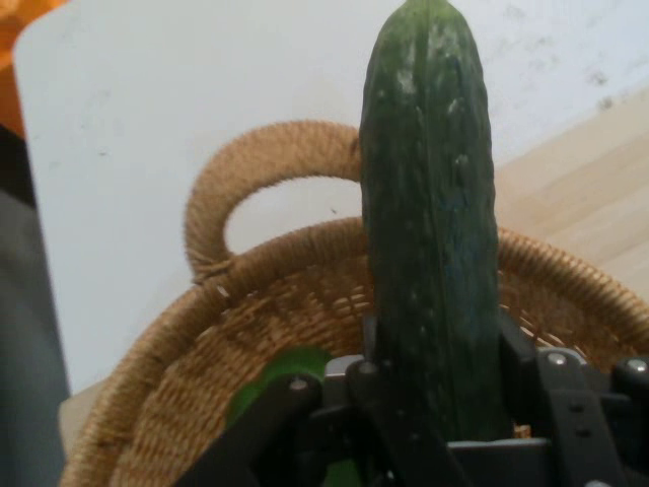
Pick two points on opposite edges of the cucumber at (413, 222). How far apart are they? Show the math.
Real size ≈ 3.2 cm
Endpoints: (365, 226), (494, 217)
Size in pixels = √((494 - 365)² + (226 - 217)²) = 129 px
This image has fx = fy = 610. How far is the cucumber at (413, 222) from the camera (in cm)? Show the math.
Distance = focal length · real size / size in pixels = 610 · 3.2 / 129 = 15.1 cm
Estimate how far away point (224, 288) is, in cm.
26.8
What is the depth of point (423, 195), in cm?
14.2
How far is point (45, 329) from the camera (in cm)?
76.4
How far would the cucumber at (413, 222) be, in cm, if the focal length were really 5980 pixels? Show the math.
Distance = focal length · real size / size in pixels = 5980 · 3.2 / 129 = 148.3 cm
